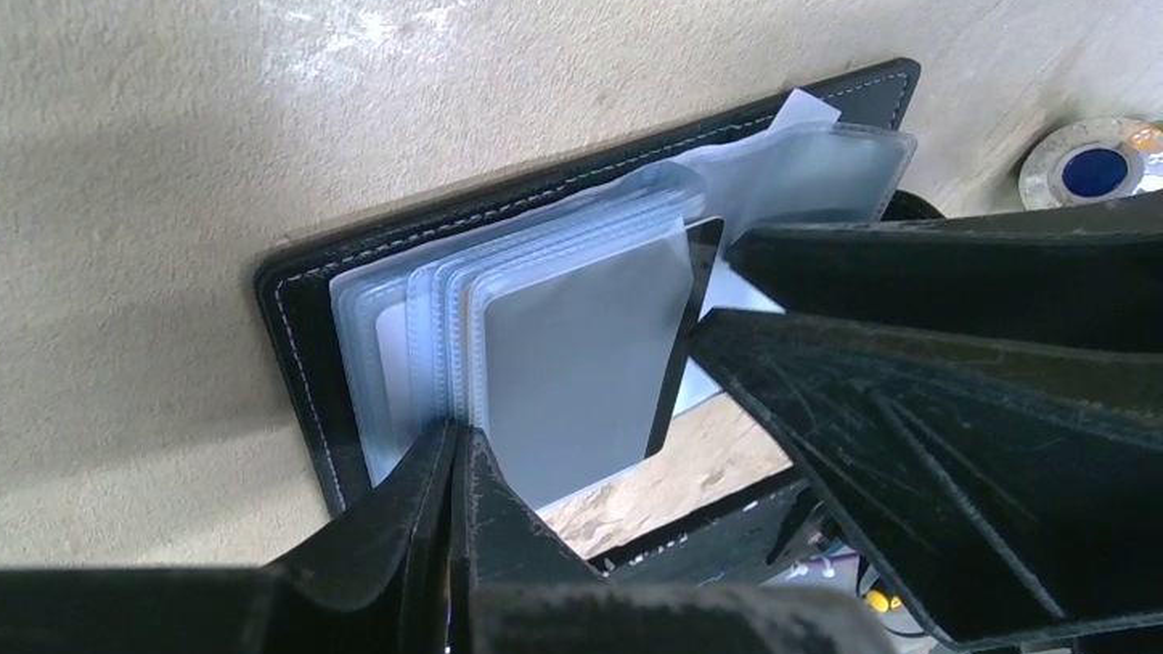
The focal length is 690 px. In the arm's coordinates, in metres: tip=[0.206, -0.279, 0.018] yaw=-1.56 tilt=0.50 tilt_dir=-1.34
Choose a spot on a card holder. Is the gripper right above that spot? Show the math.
Card holder: at (866, 92)
Where the gripper would land: (427, 391)
Error right in the image ≈ 0.111 m
Error up in the image ≈ 0.052 m
Image right, in the arm's axes = (cos(yaw), sin(yaw)) = (cos(-1.56), sin(-1.56)) = (0.011, -1.000)
Image up, in the arm's axes = (-sin(yaw), cos(yaw)) = (1.000, 0.011)
Move = error right × image right + error up × image up = 0.111 × (0.011, -1.000) + 0.052 × (1.000, 0.011) = (0.053, -0.110) m
Goal = tip + move = (0.206, -0.279) + (0.053, -0.110) = (0.259, -0.389) m
Distance to move = √(0.053² + (-0.110)²) = 0.122 m
Lined up (within 0.02 m)? 0.122 ≥ 0.02, so no
